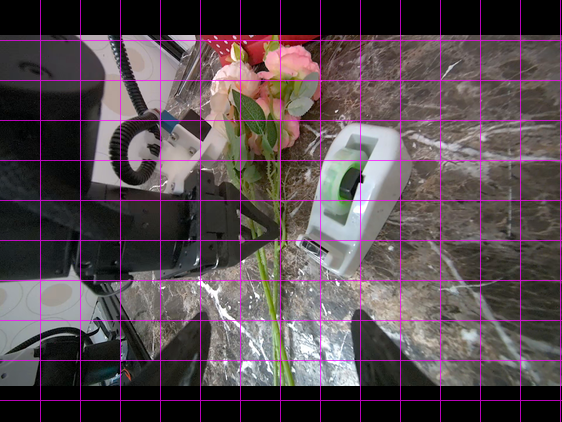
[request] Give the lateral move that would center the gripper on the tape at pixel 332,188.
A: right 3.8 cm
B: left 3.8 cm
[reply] A
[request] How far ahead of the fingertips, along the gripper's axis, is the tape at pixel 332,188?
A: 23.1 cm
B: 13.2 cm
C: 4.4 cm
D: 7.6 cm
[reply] D
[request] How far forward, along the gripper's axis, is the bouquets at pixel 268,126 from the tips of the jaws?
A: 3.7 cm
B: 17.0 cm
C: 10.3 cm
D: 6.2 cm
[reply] B
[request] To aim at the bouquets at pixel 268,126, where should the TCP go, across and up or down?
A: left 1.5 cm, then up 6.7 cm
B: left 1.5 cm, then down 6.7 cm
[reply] A
